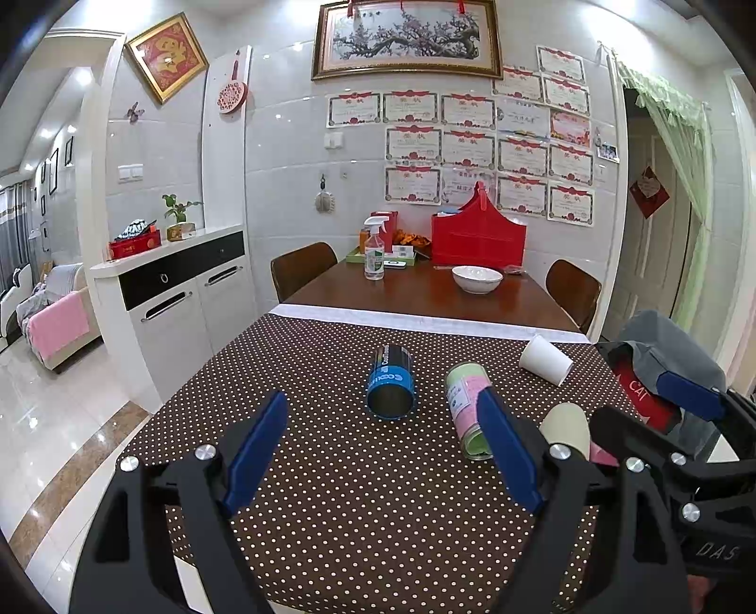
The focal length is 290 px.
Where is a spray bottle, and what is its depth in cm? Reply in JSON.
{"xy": [373, 246], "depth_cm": 97.3}
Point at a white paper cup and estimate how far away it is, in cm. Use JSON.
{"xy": [542, 359], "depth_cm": 45.2}
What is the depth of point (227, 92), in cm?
116.4
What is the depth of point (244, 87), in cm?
115.5
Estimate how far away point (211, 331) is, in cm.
136.6
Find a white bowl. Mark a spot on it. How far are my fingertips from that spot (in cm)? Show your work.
Where the fingertips would meet: at (379, 392), depth ≈ 13.1 cm
White bowl: at (476, 280), depth ≈ 84.7 cm
Forward = object depth − fingertip depth = 84.7 − 13.1 = 71.6 cm
Right of the fingertips ≈ 29.3 cm
Down from the fingertips ≈ -14.6 cm
Straight-line distance = √(forward² + right² + down²) = √(71.6² + 29.3² + (-14.6)²) = 78.7 cm
